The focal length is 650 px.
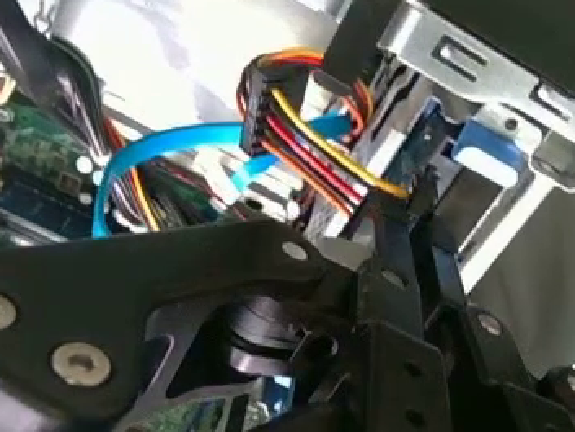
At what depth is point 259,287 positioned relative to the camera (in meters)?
0.103

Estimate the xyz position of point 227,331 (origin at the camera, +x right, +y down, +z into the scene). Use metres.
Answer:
(-0.010, 0.019, 0.107)

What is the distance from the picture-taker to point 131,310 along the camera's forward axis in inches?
3.27

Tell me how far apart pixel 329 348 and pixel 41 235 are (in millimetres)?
251

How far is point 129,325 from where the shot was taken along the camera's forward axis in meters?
0.080

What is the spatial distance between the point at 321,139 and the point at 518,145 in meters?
0.049

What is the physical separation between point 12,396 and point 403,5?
106 millimetres

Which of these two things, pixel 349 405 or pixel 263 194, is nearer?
pixel 349 405

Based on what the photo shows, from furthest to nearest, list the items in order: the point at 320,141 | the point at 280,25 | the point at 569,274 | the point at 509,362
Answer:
the point at 280,25 > the point at 569,274 > the point at 320,141 > the point at 509,362

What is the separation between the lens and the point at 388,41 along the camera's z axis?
0.460 feet

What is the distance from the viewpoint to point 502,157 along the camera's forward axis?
0.154 m

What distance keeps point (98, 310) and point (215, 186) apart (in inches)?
7.93

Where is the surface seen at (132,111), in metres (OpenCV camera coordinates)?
(-0.077, -0.052, 0.341)

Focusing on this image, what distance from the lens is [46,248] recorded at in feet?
0.284

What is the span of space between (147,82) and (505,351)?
25.8cm

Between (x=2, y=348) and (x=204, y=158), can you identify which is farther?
(x=204, y=158)

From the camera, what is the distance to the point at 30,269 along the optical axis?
0.082 m

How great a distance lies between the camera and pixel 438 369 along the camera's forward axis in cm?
9.1

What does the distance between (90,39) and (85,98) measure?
0.082 meters

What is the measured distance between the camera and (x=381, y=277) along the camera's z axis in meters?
0.122

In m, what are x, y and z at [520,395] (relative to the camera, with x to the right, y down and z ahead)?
(0.036, 0.028, 0.095)

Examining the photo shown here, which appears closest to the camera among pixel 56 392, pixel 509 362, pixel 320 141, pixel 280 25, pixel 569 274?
pixel 56 392
